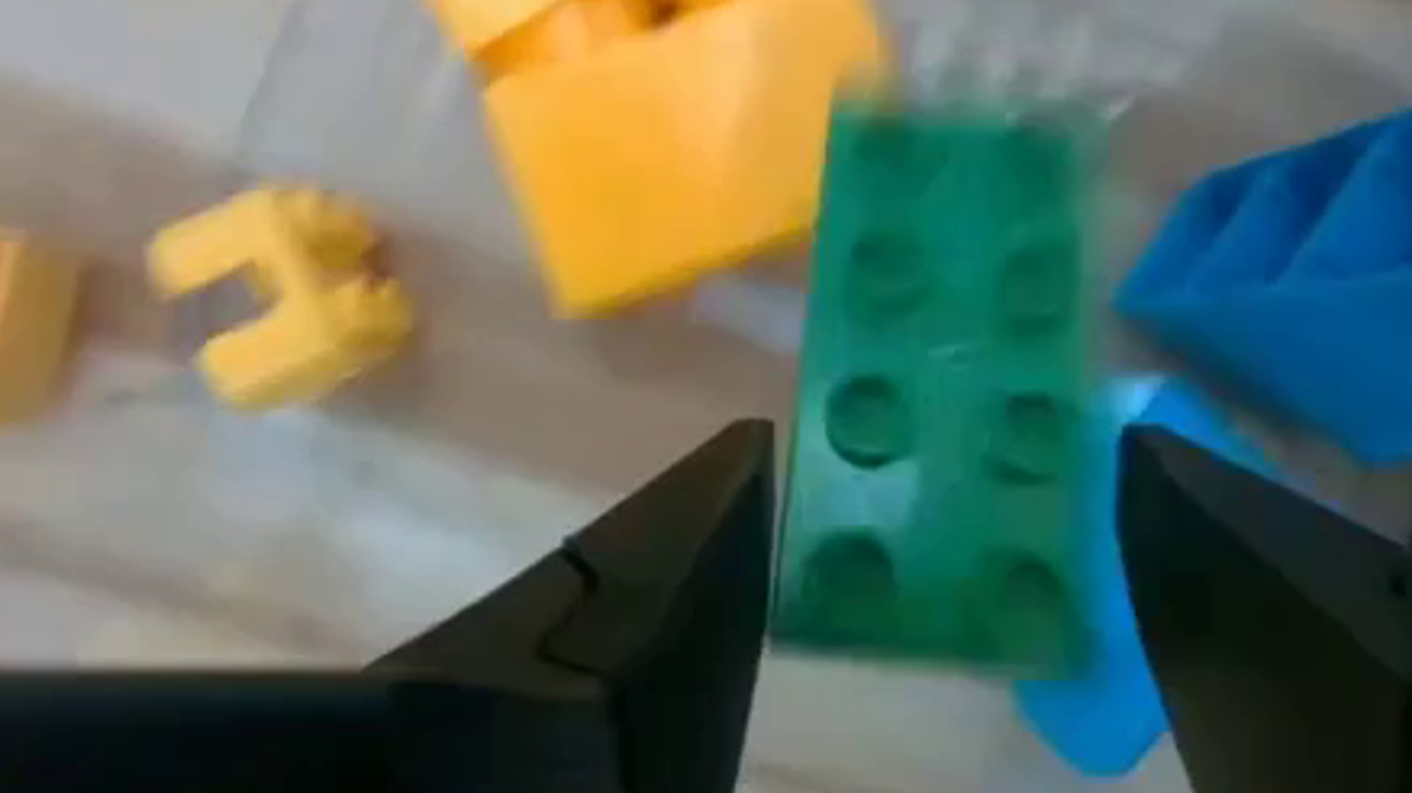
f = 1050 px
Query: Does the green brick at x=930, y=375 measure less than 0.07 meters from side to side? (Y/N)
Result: Y
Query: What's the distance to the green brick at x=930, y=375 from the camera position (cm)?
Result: 9.8 centimeters
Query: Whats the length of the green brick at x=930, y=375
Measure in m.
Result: 0.052 meters
